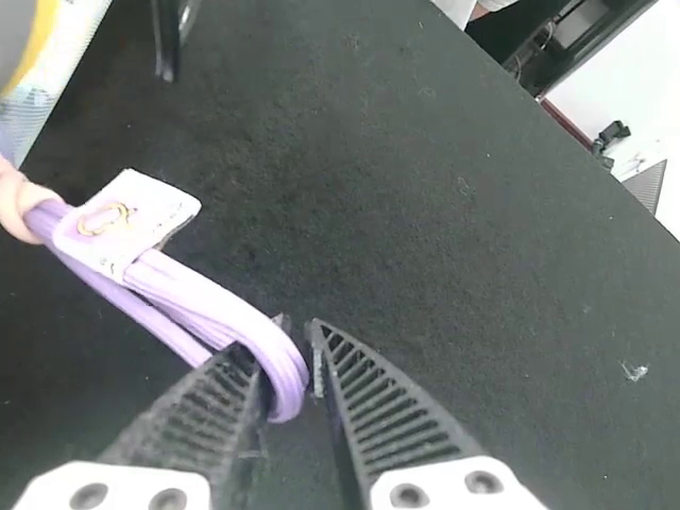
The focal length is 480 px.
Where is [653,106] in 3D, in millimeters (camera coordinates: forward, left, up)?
(1711, -1134, 514)

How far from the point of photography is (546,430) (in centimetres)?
29.7

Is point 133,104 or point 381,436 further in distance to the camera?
point 133,104

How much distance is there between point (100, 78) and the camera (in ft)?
0.901

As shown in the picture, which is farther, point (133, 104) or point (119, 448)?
point (133, 104)

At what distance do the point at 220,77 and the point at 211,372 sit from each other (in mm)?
250

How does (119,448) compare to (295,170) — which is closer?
(119,448)

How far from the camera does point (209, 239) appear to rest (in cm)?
26.1

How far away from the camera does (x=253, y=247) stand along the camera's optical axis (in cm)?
26.9

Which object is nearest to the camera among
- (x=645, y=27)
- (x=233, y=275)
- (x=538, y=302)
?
(x=233, y=275)

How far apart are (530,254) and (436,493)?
1.018ft

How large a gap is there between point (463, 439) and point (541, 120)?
1.324 ft

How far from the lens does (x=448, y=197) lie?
346 mm

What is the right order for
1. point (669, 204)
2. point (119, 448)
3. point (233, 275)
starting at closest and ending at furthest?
point (119, 448)
point (233, 275)
point (669, 204)

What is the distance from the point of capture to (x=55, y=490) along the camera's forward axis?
0.072 meters

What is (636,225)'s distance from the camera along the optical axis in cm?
42.0

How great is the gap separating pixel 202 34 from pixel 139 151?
102 millimetres

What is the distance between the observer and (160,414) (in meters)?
0.091

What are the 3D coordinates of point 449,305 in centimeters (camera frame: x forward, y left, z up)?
(30.7, -7.4, -3.5)

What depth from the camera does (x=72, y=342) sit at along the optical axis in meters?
0.217

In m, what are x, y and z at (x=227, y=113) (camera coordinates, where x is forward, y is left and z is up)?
(0.299, 0.066, 0.086)

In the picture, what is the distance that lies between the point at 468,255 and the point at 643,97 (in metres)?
1.819

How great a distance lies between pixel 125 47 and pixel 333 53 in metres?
0.144
